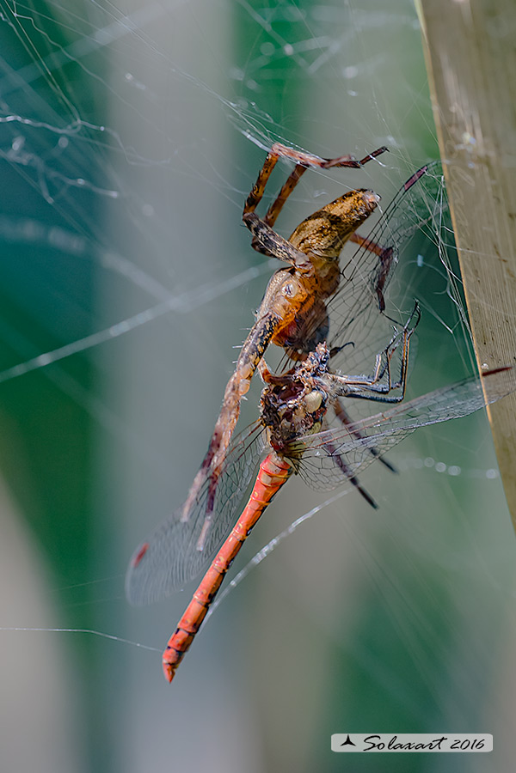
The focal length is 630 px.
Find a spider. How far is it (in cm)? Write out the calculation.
Location: (298, 294)
Endpoints: (209, 517), (343, 156)
Apparent span = sqrt((343 - 209)^2 + (517 - 156)^2) = 385 px
Physical span ≈ 2.8 cm
Distance from the camera = focal length * physical span / apparent span = 630 * 2.8 / 385 = 4.6 cm
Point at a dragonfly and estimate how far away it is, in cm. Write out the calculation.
Location: (346, 343)
Endpoints: (165, 670), (440, 172)
Apparent span = sqrt((440 - 165)^2 + (670 - 172)^2) = 569 px
Physical span ≈ 4.4 cm
Distance from the camera = focal length * physical span / apparent span = 630 * 4.4 / 569 = 4.9 cm
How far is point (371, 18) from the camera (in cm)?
6.0
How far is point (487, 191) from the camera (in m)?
0.03
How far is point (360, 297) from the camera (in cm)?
4.7
